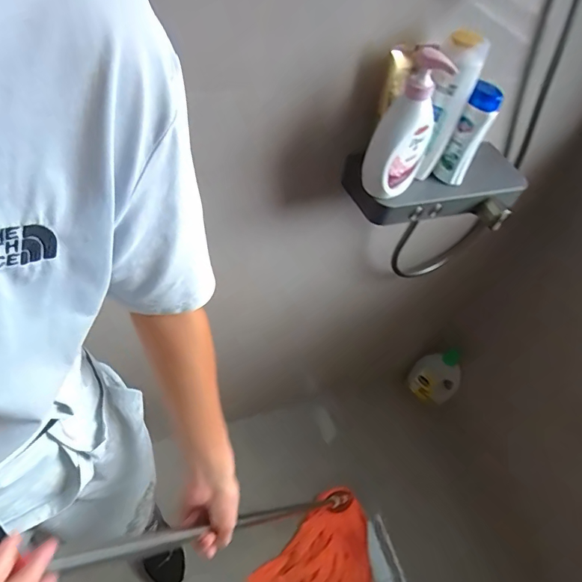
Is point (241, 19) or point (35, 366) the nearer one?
point (35, 366)

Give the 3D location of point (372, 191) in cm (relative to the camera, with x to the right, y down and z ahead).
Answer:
(12.5, -15.3, 65.9)

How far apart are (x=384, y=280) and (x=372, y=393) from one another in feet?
1.68

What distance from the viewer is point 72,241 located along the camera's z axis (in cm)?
27.2

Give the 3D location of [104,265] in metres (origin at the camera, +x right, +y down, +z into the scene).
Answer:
(-0.135, -0.019, 0.309)

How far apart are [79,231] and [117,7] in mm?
126

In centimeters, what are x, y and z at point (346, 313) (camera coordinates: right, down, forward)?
(26.2, 10.4, 202.0)

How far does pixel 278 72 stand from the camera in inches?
24.66

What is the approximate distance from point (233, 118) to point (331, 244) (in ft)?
1.04

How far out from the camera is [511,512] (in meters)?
1.59

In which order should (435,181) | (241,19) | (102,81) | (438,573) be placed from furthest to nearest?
(438,573) > (435,181) > (241,19) > (102,81)

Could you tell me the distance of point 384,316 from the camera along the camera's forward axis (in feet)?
6.53

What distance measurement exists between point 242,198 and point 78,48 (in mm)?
595

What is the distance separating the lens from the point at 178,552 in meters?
1.21

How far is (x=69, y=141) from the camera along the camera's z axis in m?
0.23

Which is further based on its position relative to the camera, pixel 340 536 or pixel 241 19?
pixel 340 536

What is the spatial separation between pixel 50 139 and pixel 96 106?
0.03 m

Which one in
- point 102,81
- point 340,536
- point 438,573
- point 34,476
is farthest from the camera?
point 438,573

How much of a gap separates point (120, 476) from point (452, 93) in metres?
0.70

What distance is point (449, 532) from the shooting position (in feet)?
5.68

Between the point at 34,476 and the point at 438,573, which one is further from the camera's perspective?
the point at 438,573

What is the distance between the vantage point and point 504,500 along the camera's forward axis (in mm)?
1604

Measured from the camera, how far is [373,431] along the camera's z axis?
1.94 m
